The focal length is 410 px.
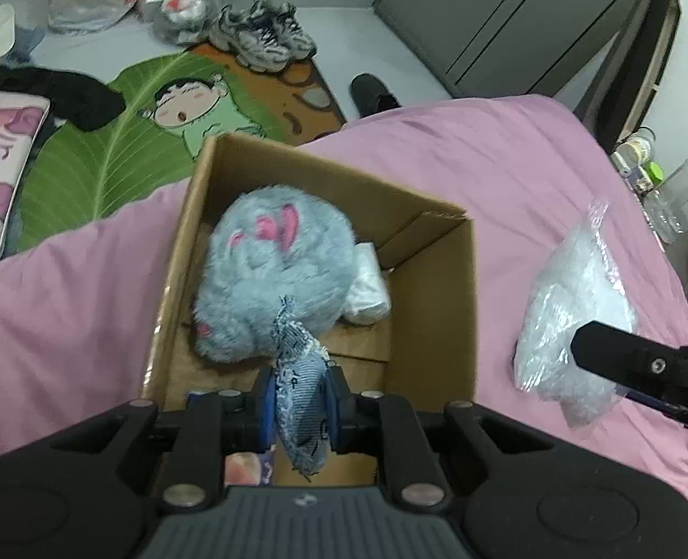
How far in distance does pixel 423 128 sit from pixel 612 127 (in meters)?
0.561

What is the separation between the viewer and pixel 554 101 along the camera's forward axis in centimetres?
57.3

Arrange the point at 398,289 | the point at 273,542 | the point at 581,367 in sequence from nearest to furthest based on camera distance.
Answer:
the point at 273,542
the point at 581,367
the point at 398,289

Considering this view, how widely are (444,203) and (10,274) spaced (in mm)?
266

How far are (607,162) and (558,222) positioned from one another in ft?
0.900

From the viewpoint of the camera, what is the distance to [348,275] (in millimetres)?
209

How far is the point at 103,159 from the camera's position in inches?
27.46

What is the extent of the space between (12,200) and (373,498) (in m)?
0.787

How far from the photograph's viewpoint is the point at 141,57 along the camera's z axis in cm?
84.1

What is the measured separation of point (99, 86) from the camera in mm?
729

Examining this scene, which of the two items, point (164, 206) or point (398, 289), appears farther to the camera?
point (398, 289)

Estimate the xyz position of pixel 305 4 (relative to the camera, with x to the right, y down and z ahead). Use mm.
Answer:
(-108, -951, 1177)

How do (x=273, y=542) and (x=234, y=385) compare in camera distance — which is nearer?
(x=273, y=542)

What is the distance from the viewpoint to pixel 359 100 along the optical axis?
1042 mm

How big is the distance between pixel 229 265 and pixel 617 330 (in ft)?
0.556

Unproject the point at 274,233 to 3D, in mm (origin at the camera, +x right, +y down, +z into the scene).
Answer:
(-35, -23, 203)

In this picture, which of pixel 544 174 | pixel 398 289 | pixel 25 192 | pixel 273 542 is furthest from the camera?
pixel 25 192

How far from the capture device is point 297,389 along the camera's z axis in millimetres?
131

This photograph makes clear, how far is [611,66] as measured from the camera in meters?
0.555

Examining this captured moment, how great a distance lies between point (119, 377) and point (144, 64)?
3.085 feet

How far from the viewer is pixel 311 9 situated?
3.946ft

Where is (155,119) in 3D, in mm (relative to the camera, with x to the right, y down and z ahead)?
(-409, -356, 781)
